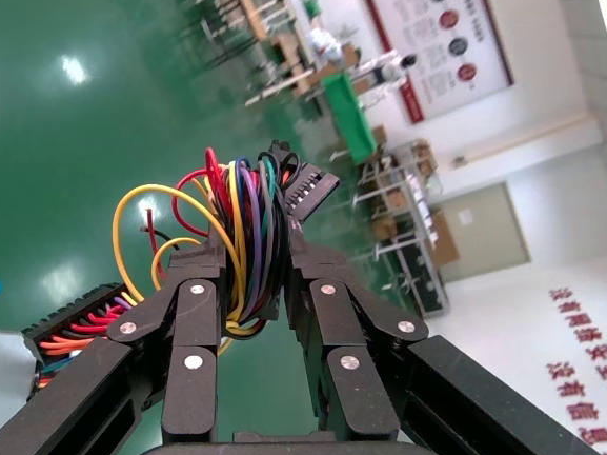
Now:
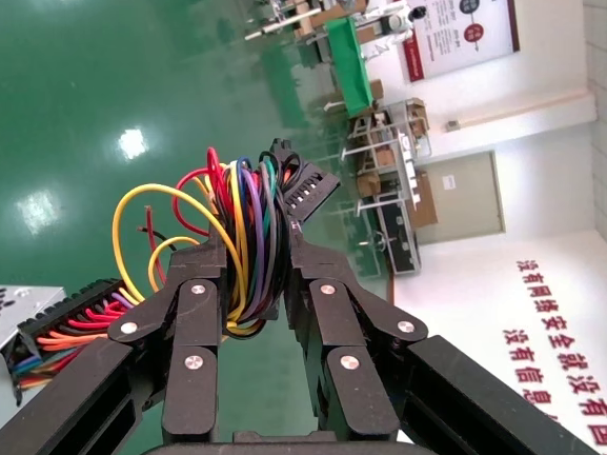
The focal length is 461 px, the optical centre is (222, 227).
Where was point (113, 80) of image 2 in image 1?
[124, 157]
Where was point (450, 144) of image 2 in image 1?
[461, 180]
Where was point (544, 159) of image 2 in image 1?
[558, 185]
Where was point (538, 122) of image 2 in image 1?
[546, 149]
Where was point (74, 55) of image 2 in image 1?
[88, 138]
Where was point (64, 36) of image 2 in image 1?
[78, 123]
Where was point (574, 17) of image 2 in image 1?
[563, 48]
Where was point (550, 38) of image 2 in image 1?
[543, 69]
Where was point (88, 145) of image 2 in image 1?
[106, 219]
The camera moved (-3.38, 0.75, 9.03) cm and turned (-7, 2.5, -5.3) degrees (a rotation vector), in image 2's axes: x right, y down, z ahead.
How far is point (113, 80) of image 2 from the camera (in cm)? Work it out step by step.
In image 1: (124, 157)
Lens distortion: small
Corrected for the turn = (124, 157) rotated by (7, -2.5, 5.3) degrees = (110, 87)
Shift in y = 87 - 80 = 7 px, too small to triangulate
Depth by eye ~ 225.6 cm
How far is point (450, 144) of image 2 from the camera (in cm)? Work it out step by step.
In image 1: (461, 180)
Lens distortion: small
Corrected for the turn = (461, 180) rotated by (7, -2.5, 5.3) degrees = (446, 145)
Shift in x = 446 - 450 = -4 px, too small to triangulate
Depth by eye ~ 741.4 cm
